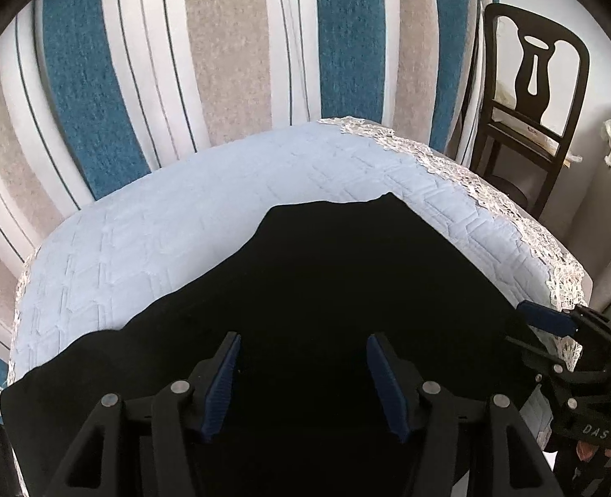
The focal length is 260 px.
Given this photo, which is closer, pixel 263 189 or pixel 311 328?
pixel 311 328

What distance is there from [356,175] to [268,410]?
0.232 metres

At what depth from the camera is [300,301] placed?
141mm

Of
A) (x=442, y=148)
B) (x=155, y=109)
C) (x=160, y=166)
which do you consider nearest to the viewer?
(x=155, y=109)

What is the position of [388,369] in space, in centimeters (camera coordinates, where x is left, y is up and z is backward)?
(-2.9, -4.1, -7.8)

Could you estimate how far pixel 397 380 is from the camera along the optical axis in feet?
0.232

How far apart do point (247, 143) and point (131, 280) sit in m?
0.266

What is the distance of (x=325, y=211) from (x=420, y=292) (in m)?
0.096

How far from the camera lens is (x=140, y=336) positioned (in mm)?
124

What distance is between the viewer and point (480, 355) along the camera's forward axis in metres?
0.110

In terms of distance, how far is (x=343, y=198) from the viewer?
0.229 m

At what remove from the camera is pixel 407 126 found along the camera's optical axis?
1.881 ft

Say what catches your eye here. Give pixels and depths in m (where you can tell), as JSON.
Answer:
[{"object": "dark wooden chair", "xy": [532, 92]}, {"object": "black pants", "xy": [333, 300], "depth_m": 0.142}, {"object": "rug", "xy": [233, 67], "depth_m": 0.329}]

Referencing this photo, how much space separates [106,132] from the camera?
0.867 ft

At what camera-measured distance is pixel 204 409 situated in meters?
0.058

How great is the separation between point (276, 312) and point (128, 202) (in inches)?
10.54

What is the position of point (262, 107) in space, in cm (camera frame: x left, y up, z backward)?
(7.7, 25.5, -40.9)
